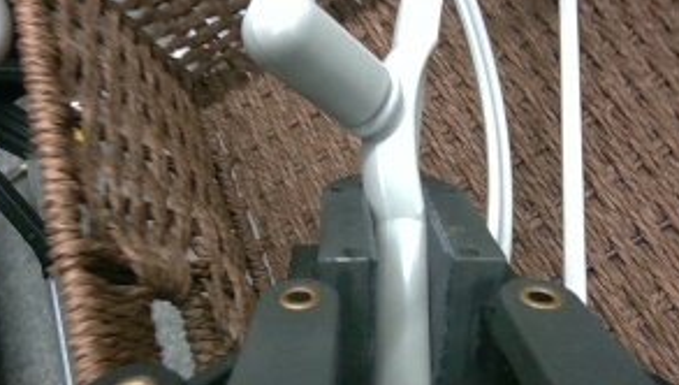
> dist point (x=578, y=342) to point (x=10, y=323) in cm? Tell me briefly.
I'd say 124.9 centimeters.
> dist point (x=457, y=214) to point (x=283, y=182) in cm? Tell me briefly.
I'd say 15.9 centimeters.
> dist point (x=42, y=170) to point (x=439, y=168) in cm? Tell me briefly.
I'd say 15.2 centimeters.
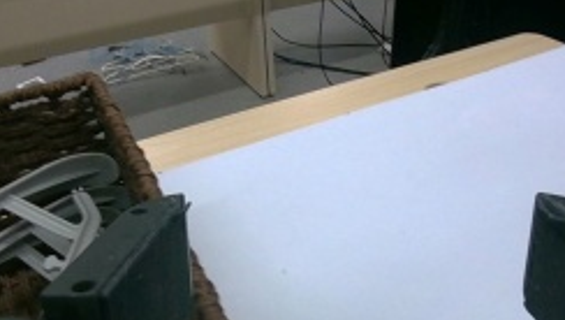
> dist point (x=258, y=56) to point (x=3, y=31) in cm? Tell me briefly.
I'd say 80.2 centimeters.
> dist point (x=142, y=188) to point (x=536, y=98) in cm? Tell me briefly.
I'd say 45.5 centimeters.
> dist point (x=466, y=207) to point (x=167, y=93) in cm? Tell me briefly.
I'd say 176.5 centimeters.
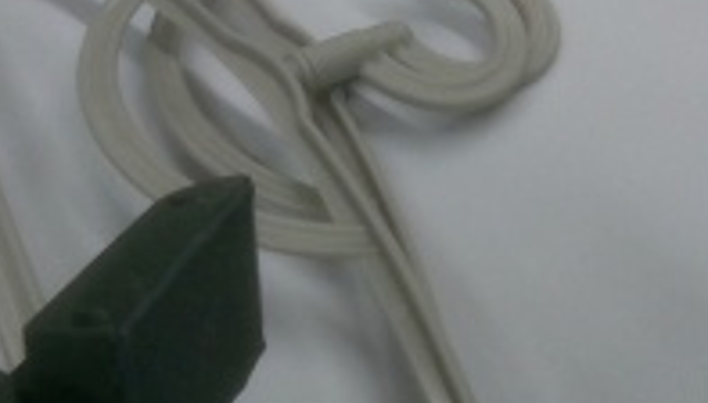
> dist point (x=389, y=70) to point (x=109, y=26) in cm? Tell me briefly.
I'd say 8.4 centimeters.
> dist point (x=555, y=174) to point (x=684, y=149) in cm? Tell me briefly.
I'd say 4.4 centimeters.
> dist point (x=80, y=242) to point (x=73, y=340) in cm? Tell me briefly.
I'd say 15.6 centimeters.
